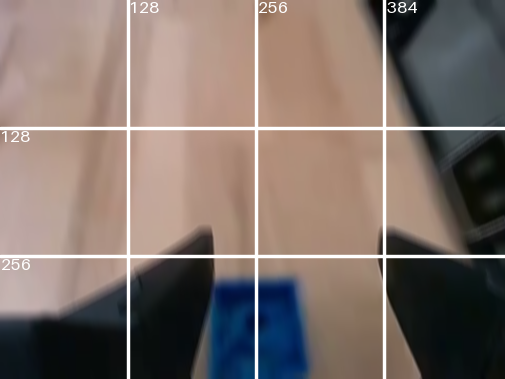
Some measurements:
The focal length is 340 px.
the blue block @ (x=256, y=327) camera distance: 0.132 m.
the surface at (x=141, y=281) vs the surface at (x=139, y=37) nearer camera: The surface at (x=141, y=281).
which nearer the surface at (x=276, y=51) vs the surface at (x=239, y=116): The surface at (x=239, y=116).
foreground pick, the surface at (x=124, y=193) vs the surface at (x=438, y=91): The surface at (x=124, y=193).
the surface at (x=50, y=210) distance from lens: 0.144 m.
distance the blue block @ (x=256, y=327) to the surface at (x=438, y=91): 0.200 m.
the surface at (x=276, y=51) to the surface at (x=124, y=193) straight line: 0.140 m.
